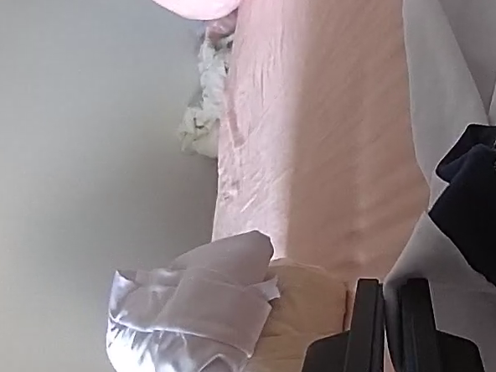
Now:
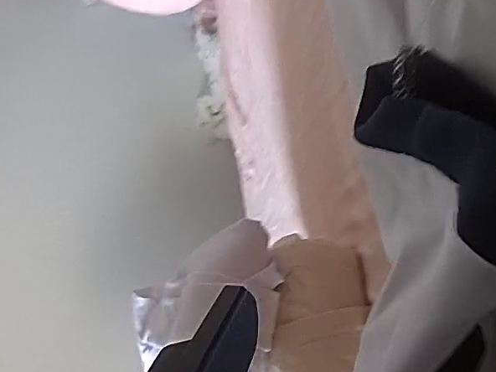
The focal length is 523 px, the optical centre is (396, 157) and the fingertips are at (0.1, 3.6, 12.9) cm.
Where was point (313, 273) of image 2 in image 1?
[305, 297]
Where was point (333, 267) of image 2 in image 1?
[325, 297]
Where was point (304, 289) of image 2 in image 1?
[294, 309]
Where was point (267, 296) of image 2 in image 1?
[262, 306]
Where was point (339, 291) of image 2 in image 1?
[324, 319]
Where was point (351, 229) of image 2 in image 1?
[345, 267]
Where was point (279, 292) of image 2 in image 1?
[271, 306]
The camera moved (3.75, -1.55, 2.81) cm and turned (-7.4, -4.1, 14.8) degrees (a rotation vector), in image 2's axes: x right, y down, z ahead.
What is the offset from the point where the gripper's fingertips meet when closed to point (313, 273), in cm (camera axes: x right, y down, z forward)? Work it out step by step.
In image 1: (305, 297)
Lens distortion: small
Corrected for the turn = (305, 297) rotated by (7.4, 4.1, -14.8) degrees = (374, 240)
Shift in x = 374 - 313 = 61 px
Pixels from centre = 374 - 396 = -22 px
Depth = (focal length × move right - pixels from centre × move ahead) / shift = (523 × 3.75 - (-22) × 2.81) / 61 = (1961.25 - (-61.82)) / 61 = 2023.07 / 61 = 33.2 cm
Right of the camera ≈ -5.4 cm
Down from the camera ≈ 7.5 cm
From the fingertips = (right, down, depth) - fingertips = (-5.4, 7.5, 33.2) - (0.1, 3.6, 12.9) = (-5.5, 3.9, 20.3) cm
If I closed now, would that point be between the fingertips? no
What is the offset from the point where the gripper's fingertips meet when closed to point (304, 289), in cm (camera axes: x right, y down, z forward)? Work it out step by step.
In image 1: (294, 309)
Lens distortion: small
Corrected for the turn = (294, 309) rotated by (7.4, 4.1, -14.8) degrees = (366, 253)
Shift in x = 366 - 304 = 62 px
Pixels from centre = 366 - 396 = -30 px
Depth = (focal length × move right - pixels from centre × move ahead) / shift = (523 × 3.75 - (-30) × 2.81) / 62 = (1961.25 - (-84.3)) / 62 = 2045.55 / 62 = 33.0 cm
Right of the camera ≈ -6.0 cm
Down from the camera ≈ 8.6 cm
From the fingertips = (right, down, depth) - fingertips = (-6.0, 8.6, 33.0) - (0.1, 3.6, 12.9) = (-6.1, 5.0, 20.1) cm
If I closed now, would that point be between the fingertips? no
